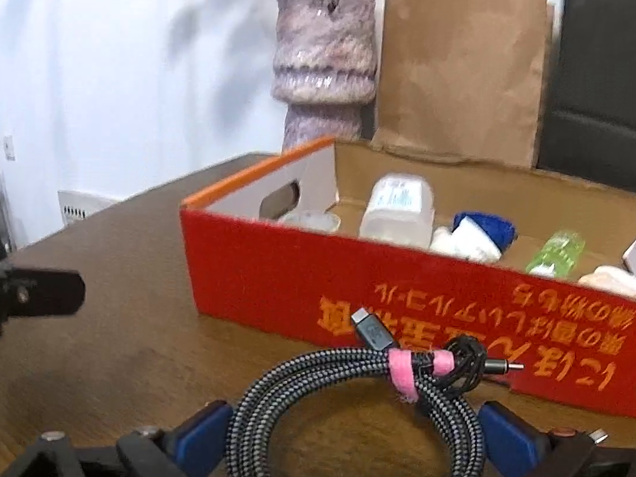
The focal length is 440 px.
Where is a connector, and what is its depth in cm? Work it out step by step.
Position in the image: (373, 334)
Edges: (356, 311), (386, 350)
Apparent size = √((386 - 356)² + (350 - 311)²) = 49 px
True size ≈ 1.9 cm
Distance = focal length × true size / apparent size = 440 × 1.9 / 49 = 17.1 cm
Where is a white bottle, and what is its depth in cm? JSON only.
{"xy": [400, 211], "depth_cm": 24.9}
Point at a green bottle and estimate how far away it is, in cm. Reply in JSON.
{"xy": [560, 254], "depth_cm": 29.2}
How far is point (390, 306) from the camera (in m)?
0.210
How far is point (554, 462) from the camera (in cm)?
7.6
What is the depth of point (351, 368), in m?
0.149
